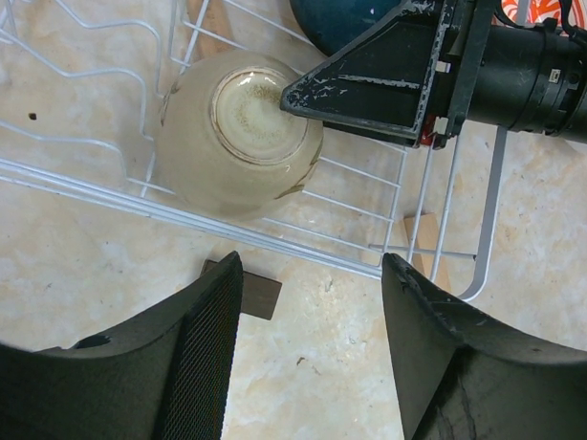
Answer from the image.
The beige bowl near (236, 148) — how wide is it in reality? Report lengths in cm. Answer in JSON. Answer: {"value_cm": 9.8}
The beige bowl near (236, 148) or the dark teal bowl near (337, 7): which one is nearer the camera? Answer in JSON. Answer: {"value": "beige bowl"}
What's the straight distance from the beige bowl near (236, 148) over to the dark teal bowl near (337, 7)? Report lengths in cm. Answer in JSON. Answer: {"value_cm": 14.4}
